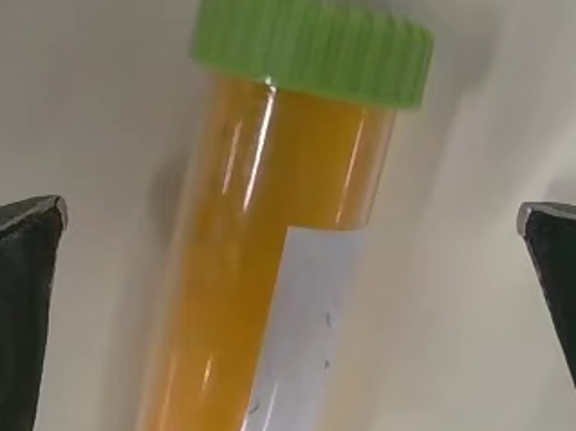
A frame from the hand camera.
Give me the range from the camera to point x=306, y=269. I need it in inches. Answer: about 4.1 inches
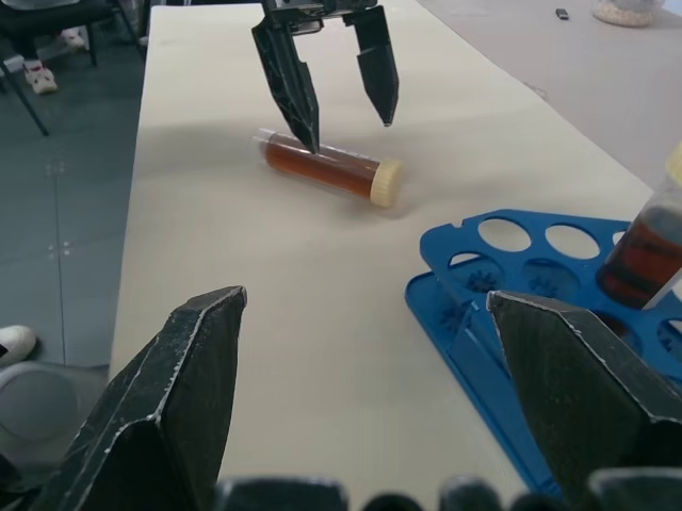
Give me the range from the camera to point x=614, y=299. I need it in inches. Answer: about 7.6 inches
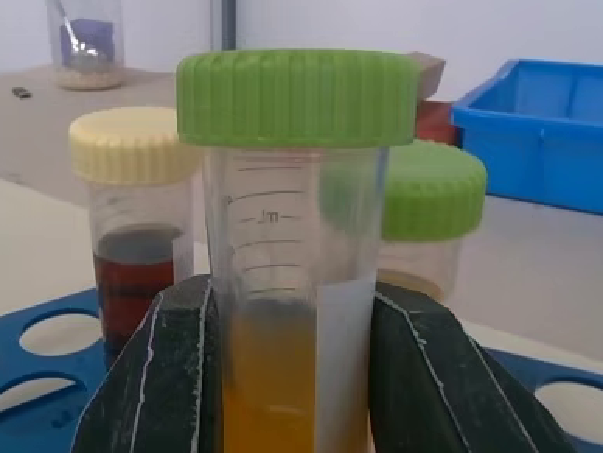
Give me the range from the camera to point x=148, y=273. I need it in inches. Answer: about 6.4 inches
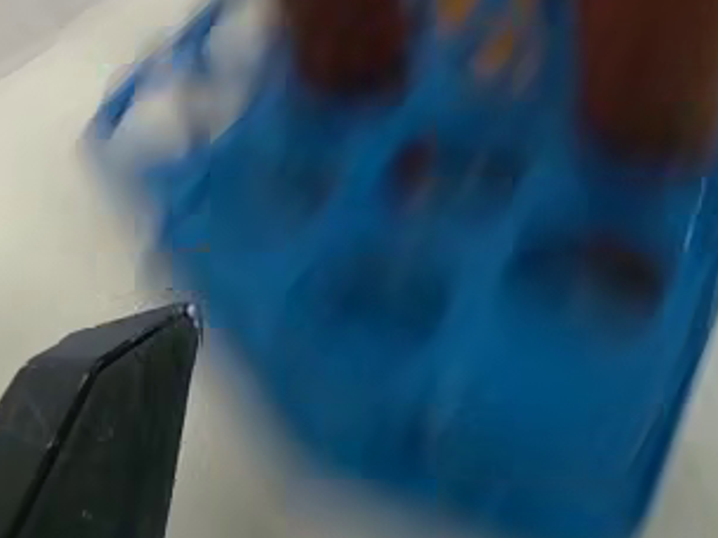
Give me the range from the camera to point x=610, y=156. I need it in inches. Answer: about 6.9 inches
